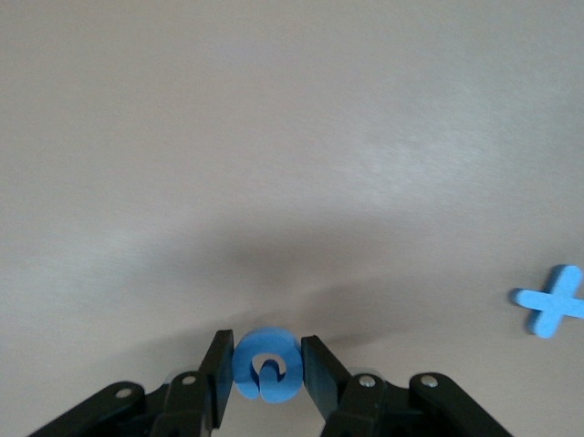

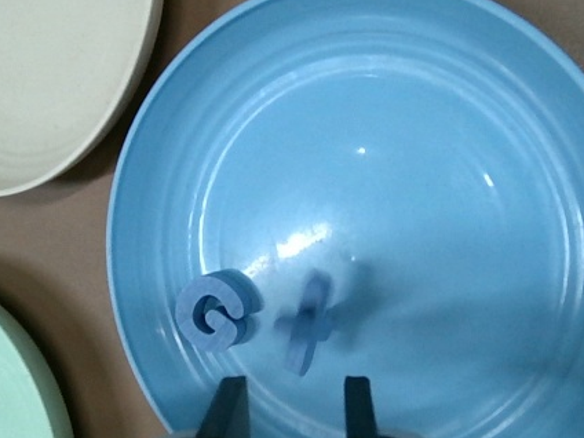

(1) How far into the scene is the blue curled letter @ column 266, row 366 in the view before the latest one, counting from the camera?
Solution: The camera is 14.4 cm from the blue curled letter @ column 266, row 366 in the view before the latest one.
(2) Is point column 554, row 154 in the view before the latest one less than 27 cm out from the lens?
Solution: yes
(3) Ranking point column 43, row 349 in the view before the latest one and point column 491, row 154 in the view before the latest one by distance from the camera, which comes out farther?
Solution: Point column 43, row 349 in the view before the latest one is deeper.
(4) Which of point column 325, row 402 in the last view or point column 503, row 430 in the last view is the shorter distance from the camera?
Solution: That would be point column 503, row 430 in the last view.
